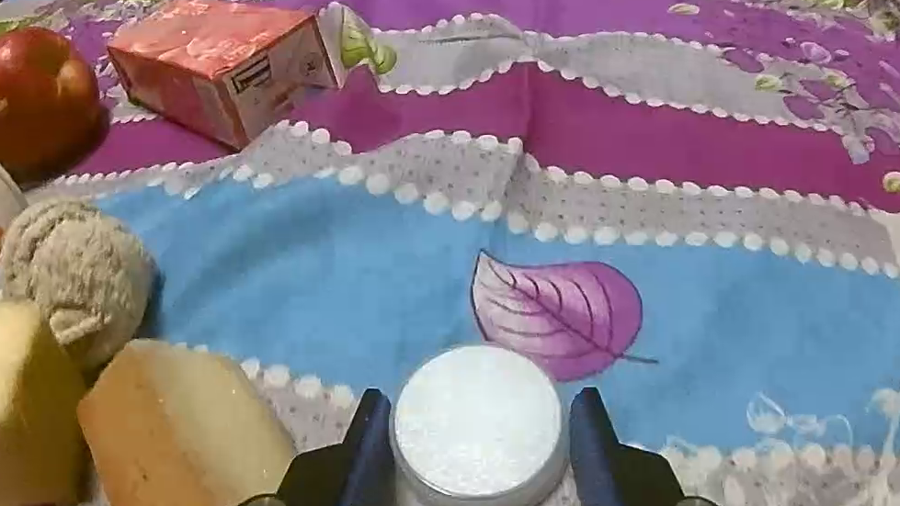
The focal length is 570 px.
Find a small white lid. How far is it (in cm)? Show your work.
Pixel: (478, 437)
Edge pixels: (392, 445), (563, 422)
Size in pixels = √((563 - 392)² + (445 - 422)²) = 173 px
Physical size ≈ 3.4 cm
Depth = focal length · physical size / size in pixels = 570 · 3.4 / 173 = 11.2 cm
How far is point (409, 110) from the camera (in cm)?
18.9
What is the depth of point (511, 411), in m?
0.112
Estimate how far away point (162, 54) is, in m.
0.192
